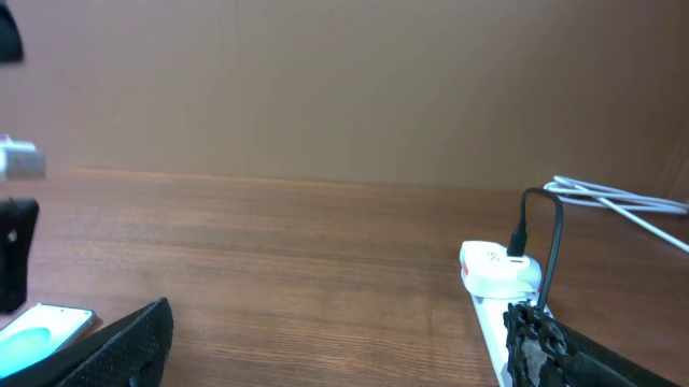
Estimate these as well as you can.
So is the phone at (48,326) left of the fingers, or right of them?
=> Left, I think.
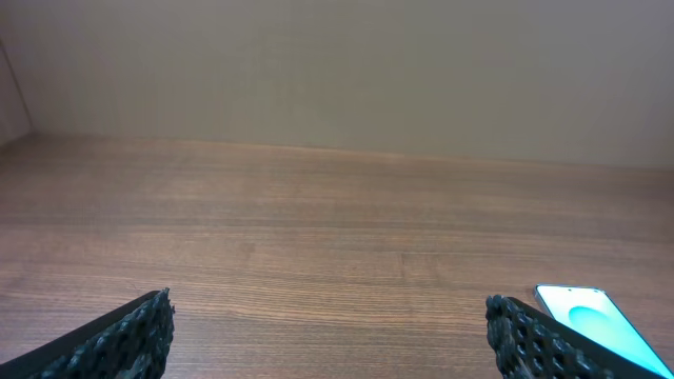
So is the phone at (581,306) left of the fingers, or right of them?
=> Right, I think.
